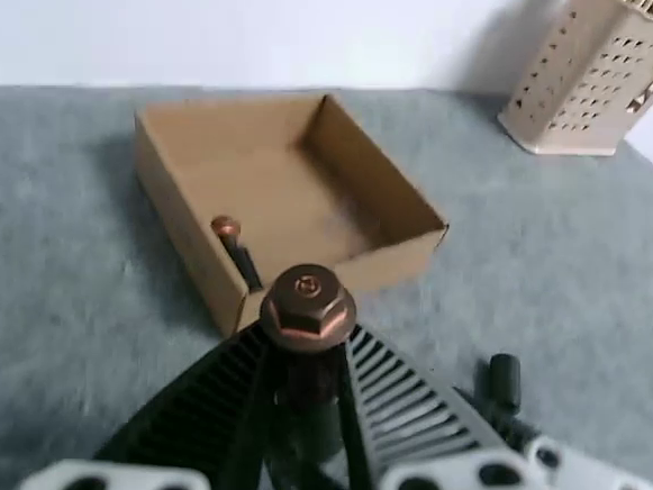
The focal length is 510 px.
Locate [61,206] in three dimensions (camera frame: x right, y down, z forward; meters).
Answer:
(-0.164, -0.024, 0.314)

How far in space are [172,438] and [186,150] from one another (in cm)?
29.9

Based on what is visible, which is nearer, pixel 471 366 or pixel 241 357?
pixel 241 357

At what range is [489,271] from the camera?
0.387 m

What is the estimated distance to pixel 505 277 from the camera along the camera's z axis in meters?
0.388

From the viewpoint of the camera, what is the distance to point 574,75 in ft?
1.579

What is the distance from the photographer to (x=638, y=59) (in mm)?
478

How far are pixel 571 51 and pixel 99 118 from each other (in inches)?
16.68

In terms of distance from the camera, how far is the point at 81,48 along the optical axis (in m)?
0.379

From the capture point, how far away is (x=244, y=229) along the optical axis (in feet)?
1.124

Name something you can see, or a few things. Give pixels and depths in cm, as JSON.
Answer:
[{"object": "copper-coloured bolt", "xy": [306, 301], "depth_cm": 10.9}]

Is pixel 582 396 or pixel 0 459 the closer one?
pixel 0 459

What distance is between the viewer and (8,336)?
252 mm

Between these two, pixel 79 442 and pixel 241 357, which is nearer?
pixel 241 357

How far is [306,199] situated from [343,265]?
0.113 meters

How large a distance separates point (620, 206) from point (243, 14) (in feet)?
1.329

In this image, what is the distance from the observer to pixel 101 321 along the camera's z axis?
271 millimetres

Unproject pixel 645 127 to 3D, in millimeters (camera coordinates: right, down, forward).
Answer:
(451, -166, 717)
